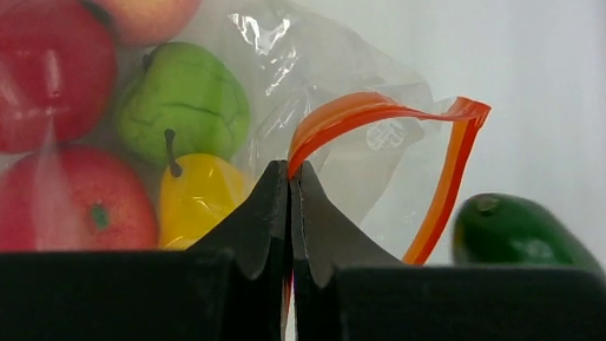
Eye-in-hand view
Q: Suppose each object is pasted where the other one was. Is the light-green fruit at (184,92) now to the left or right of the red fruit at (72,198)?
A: left
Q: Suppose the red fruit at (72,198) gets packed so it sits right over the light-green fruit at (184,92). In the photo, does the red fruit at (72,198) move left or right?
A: right
